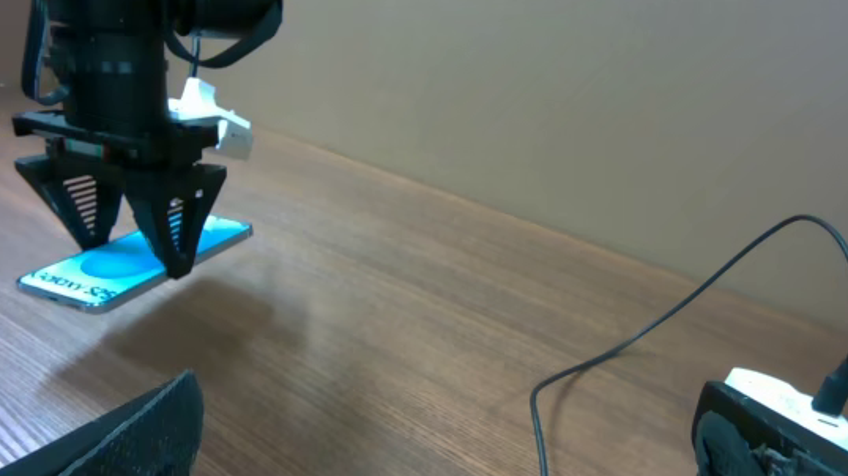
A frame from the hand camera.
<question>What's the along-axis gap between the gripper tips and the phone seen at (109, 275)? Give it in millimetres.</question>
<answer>202 millimetres</answer>
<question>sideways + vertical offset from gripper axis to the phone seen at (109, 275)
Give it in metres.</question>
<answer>left: 0.22 metres / down: 0.09 metres</answer>
